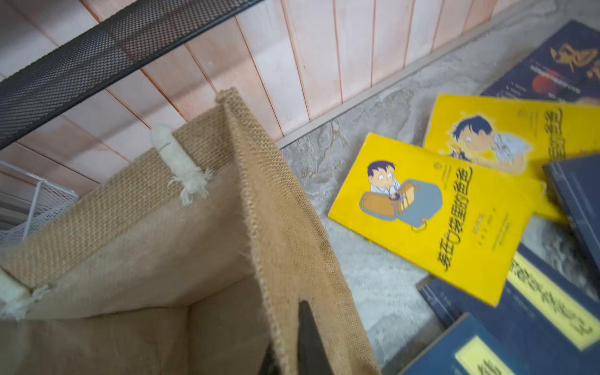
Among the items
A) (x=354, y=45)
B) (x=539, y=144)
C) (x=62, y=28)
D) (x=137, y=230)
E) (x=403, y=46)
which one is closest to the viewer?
(x=137, y=230)

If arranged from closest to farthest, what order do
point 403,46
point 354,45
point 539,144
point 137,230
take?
point 137,230 < point 539,144 < point 354,45 < point 403,46

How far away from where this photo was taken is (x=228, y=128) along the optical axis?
0.317ft

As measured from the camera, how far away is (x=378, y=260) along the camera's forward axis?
28.9cm

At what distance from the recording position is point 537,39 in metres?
0.364

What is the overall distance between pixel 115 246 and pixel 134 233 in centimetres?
1.5

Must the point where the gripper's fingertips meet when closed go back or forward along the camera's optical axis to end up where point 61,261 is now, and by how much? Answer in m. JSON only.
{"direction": "forward", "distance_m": 0.022}

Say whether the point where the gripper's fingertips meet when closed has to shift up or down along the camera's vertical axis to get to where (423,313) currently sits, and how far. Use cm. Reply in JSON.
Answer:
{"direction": "down", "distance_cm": 8.8}

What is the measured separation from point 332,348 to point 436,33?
1.700ft

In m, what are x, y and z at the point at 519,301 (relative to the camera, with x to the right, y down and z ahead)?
(0.249, 0.113, 0.231)

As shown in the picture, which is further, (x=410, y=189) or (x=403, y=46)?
(x=403, y=46)

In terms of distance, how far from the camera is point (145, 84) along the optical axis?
273 millimetres

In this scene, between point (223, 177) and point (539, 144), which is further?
point (539, 144)

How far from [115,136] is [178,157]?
29.3 centimetres

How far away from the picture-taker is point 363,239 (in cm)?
30.4

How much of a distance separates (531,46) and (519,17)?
7.8cm

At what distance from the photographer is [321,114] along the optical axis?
423mm

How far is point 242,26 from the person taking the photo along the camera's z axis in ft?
0.884

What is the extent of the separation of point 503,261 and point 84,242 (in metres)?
0.375

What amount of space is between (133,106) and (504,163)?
1.641 feet

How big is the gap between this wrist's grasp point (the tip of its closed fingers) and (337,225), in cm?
23.6

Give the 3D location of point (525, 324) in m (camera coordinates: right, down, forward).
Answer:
(0.246, 0.131, 0.222)

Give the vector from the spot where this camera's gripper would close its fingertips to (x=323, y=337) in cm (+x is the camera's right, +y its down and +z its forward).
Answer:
(1.6, 2.4, 2.0)

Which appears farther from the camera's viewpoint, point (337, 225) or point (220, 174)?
point (337, 225)

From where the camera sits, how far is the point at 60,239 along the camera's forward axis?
0.358ft

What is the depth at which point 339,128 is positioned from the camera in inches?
15.61

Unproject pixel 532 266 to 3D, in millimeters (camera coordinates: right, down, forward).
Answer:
(273, 80, 240)
